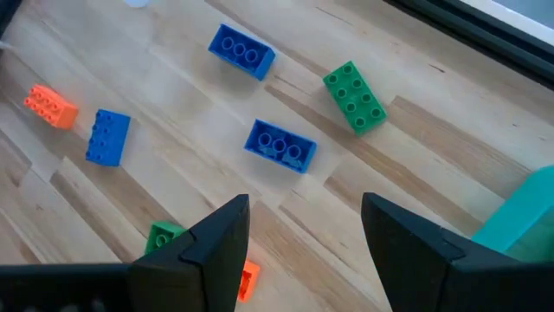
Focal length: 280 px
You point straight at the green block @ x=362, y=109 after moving 0.062 m right and 0.006 m up.
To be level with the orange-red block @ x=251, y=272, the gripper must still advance 0.123 m.
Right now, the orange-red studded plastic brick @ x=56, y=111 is 0.393 m from the gripper tips.
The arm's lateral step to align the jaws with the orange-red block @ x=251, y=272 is 0.041 m left.
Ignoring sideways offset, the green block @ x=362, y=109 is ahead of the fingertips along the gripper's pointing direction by 0.160 m.
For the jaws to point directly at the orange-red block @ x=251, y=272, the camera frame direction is down.
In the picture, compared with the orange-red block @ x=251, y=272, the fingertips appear higher.
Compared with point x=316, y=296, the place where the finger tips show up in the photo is higher.
